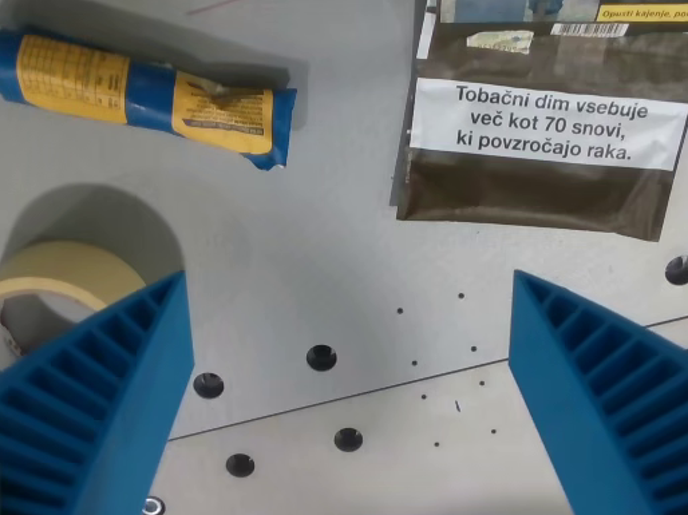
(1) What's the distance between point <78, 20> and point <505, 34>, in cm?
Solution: 20.7 centimeters
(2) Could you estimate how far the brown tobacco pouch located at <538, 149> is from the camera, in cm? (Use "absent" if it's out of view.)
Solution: 42.1 centimeters
